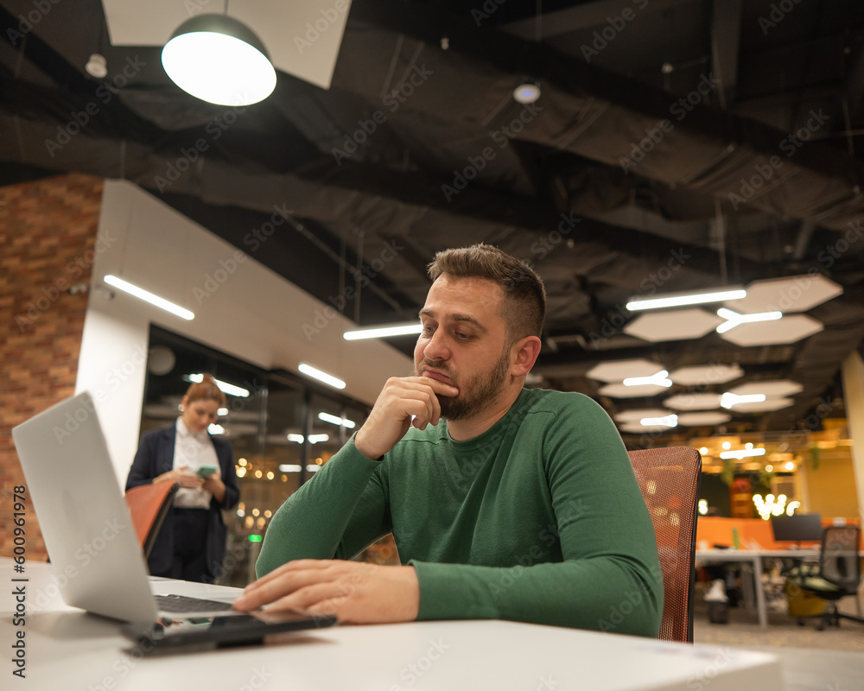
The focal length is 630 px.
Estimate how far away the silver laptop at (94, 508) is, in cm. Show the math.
Edge pixels: (62, 400), (131, 623)
Physical size ≈ 24.5 cm
Apparent size = √((131 - 62)² + (623 - 400)²) = 233 px
Distance from the camera = focal length · physical size / apparent size = 630 · 24.5 / 233 = 66.2 cm
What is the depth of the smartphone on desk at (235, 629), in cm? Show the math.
Edge pixels: (136, 635), (334, 623)
Physical size ≈ 18.4 cm
Apparent size = √((334 - 136)² + (635 - 623)²) = 198 px
Distance from the camera = focal length · physical size / apparent size = 630 · 18.4 / 198 = 58.5 cm
